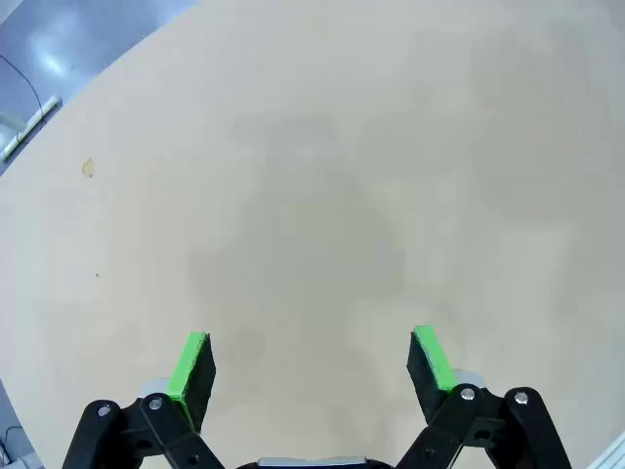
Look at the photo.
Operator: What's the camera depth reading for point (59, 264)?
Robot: 28.4 centimetres
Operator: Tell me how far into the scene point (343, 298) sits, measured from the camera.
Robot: 25.1 centimetres
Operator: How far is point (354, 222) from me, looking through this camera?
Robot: 25.6 centimetres
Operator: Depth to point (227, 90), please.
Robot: 28.2 centimetres
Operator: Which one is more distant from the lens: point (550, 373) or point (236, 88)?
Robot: Point (236, 88)
